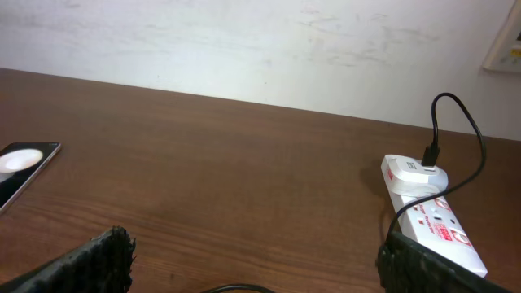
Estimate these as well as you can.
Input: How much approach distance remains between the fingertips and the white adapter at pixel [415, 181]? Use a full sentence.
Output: The forward distance from the fingertips along the gripper's pointing direction to the white adapter at pixel [415, 181] is 0.214 m.
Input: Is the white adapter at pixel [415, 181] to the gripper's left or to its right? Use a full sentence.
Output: Aligning the TCP with the white adapter at pixel [415, 181] requires a shift to the right.
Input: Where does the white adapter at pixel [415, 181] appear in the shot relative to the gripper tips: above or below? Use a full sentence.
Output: In the shot, the white adapter at pixel [415, 181] is above the gripper tips.
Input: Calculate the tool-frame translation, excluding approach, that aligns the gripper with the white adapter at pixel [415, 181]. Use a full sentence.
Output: To line the gripper up with the white adapter at pixel [415, 181] in its own frame, it should move 0.198 m right and 0.109 m down.
